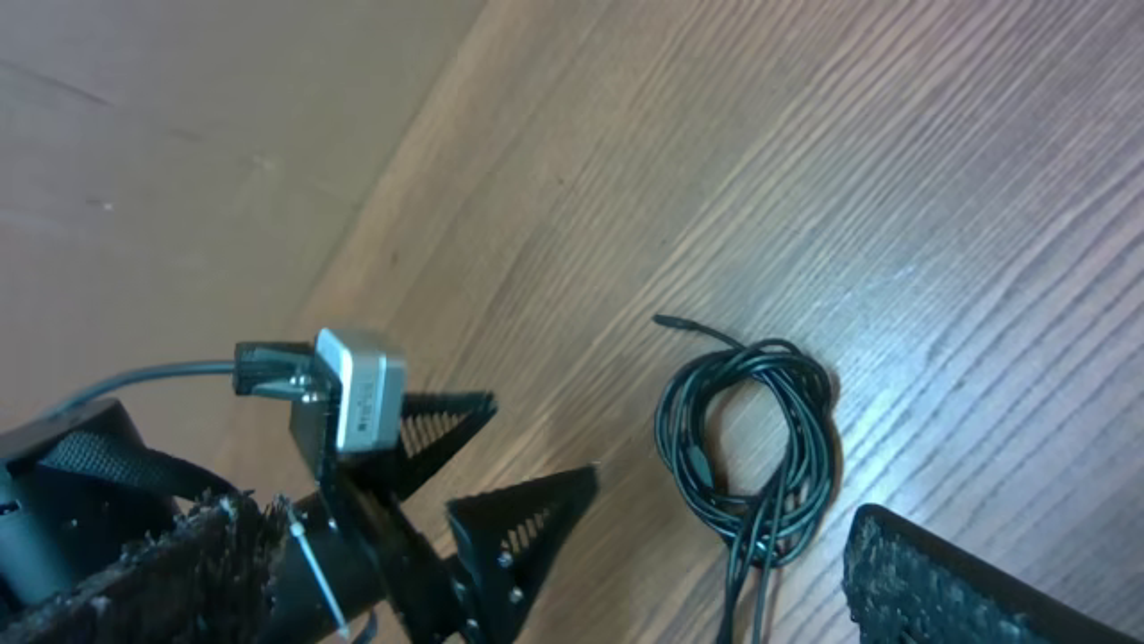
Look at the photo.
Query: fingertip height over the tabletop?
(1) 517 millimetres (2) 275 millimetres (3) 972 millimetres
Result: 2
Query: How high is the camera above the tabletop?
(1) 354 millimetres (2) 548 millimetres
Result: 1
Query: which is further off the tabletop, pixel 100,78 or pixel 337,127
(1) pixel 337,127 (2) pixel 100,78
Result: 2
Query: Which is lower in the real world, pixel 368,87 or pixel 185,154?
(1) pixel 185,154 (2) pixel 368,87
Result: 2
